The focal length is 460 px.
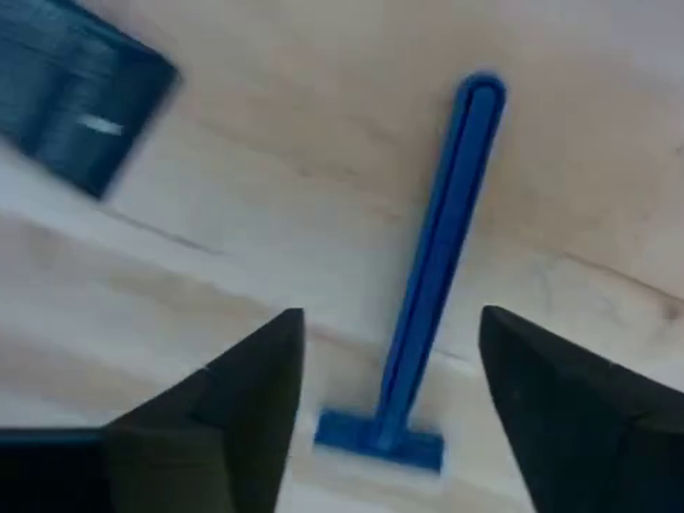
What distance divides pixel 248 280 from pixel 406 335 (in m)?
0.047

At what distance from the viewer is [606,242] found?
0.111m

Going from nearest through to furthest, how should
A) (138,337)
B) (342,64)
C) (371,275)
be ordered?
(342,64)
(371,275)
(138,337)

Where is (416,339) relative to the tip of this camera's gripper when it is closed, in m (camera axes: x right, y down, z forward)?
(0.006, 0.005, 0.021)

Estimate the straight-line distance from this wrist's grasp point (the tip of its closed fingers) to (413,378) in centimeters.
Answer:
3.3

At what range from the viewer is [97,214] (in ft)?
0.428

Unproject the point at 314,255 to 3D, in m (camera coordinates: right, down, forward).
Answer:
(-0.007, 0.000, 0.126)

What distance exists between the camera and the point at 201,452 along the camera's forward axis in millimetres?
52

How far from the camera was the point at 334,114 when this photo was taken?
4.24 inches

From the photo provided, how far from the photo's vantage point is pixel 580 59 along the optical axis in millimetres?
94

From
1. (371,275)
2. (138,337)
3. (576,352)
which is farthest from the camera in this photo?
(138,337)

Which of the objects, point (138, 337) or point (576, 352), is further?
point (138, 337)

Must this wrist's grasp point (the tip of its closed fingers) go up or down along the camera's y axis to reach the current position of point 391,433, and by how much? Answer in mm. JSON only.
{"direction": "down", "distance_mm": 37}

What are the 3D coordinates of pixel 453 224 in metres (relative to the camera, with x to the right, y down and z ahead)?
(0.027, -0.008, 0.112)

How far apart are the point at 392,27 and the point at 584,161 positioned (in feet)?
0.172

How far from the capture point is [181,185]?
0.122 m

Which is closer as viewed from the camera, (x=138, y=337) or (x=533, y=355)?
(x=533, y=355)

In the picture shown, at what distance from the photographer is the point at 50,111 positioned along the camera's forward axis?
112 millimetres

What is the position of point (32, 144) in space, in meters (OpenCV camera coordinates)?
(-0.076, -0.027, 0.116)

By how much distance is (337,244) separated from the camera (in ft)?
0.403

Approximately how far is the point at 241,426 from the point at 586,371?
53mm

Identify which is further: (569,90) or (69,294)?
(69,294)

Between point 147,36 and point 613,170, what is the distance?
4.33 inches

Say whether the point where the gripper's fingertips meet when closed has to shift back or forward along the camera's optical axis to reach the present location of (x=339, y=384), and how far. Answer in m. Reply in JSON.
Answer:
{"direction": "forward", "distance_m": 0.036}

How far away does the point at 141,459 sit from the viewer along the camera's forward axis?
0.040 m

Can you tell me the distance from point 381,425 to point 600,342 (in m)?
0.069
